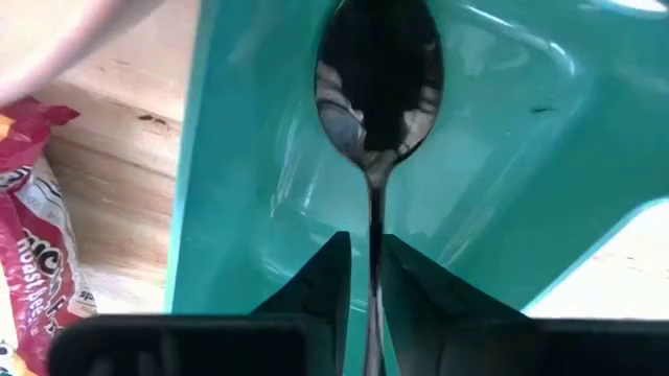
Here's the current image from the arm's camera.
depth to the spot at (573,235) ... 3.8 inches.
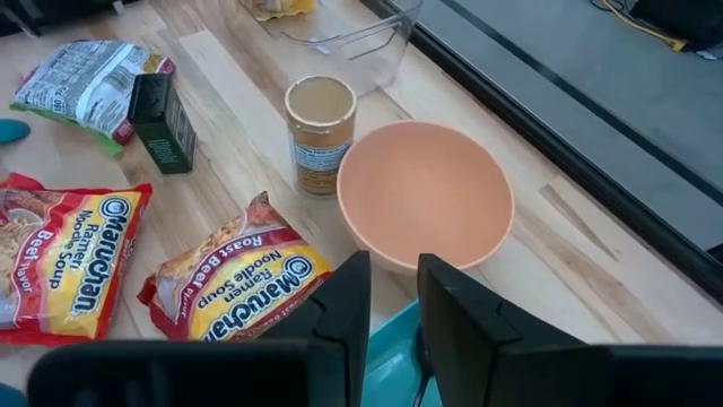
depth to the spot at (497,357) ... 2.3 inches.
